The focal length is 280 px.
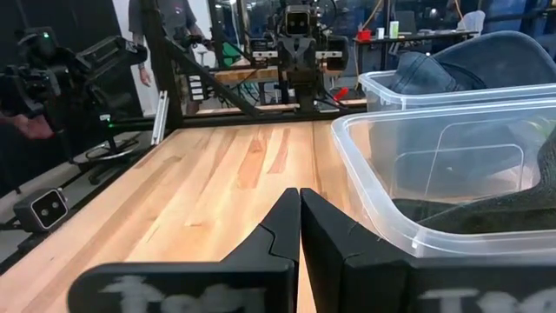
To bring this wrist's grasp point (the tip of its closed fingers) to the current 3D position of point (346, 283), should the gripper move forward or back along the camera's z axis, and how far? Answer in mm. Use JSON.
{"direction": "back", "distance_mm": 52}

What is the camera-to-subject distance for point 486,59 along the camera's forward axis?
0.395 metres

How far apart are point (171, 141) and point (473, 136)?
0.623 metres

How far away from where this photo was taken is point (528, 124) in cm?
26.3

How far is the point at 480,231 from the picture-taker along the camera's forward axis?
9.42 inches

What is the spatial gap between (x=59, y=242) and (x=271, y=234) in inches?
16.69

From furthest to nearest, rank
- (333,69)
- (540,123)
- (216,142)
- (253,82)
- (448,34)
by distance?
(448,34) → (253,82) → (216,142) → (333,69) → (540,123)

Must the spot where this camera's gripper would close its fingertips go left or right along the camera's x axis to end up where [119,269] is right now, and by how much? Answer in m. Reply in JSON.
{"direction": "left", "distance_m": 0.030}

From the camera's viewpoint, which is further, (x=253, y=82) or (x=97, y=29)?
(x=97, y=29)

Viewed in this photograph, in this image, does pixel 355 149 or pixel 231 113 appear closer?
pixel 355 149

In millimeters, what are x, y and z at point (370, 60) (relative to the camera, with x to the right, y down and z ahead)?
(1527, -1561, 4599)

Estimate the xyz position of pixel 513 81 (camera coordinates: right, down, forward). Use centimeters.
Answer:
(32.2, -10.2, 38.0)

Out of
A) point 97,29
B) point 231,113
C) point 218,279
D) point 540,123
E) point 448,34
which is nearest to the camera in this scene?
point 218,279

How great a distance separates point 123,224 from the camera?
0.393 metres

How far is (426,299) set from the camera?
37mm

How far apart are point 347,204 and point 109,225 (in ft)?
1.091

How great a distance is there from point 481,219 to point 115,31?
3.861 metres

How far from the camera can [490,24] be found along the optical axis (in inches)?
161.65

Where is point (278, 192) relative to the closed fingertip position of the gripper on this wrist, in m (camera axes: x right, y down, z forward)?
(-0.008, 0.037, 0.328)

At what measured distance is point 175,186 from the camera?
0.482m

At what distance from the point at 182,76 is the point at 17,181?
2547 mm

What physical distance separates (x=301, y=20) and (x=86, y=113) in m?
0.657

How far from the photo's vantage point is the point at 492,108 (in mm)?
259

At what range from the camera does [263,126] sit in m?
0.743

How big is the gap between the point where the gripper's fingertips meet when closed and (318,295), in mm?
36

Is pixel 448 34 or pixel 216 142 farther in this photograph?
pixel 448 34

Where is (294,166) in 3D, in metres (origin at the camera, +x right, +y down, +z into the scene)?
(0.031, 0.018, 0.511)
